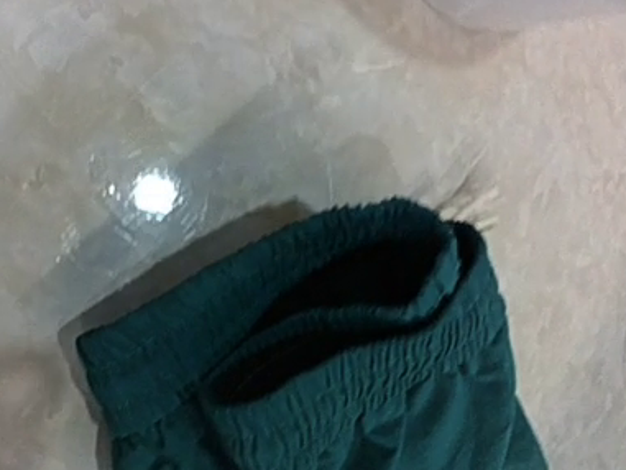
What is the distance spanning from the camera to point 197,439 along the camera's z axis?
224 millimetres

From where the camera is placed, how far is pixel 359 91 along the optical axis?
0.967ft

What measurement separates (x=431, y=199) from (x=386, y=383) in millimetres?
130

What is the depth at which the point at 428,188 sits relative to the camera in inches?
12.74

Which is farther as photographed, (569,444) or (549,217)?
(569,444)

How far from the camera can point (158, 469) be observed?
218 millimetres

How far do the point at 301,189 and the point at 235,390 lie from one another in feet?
0.353

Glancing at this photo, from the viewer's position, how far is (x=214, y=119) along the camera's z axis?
254 mm

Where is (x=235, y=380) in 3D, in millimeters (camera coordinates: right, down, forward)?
(-31, 60, 225)

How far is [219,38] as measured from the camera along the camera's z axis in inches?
9.94

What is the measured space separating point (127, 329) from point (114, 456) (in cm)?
6.1

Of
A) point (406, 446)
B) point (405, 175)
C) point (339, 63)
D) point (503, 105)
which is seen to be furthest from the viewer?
point (503, 105)

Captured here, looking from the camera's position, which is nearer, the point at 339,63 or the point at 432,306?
the point at 432,306

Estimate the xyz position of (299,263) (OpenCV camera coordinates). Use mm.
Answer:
(-6, 12, 241)

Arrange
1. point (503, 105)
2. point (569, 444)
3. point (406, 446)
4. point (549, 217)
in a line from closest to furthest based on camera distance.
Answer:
point (406, 446)
point (503, 105)
point (549, 217)
point (569, 444)

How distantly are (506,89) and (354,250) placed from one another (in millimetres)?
192

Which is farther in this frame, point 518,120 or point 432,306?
point 518,120

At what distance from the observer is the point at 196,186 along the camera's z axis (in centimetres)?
25.1

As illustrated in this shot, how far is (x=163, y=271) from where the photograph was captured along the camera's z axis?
0.245m

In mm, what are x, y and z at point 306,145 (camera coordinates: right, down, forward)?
(-3, -45, 279)

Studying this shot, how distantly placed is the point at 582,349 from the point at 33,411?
1.333 feet

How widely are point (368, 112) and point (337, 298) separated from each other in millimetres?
108

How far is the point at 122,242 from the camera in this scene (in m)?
0.234
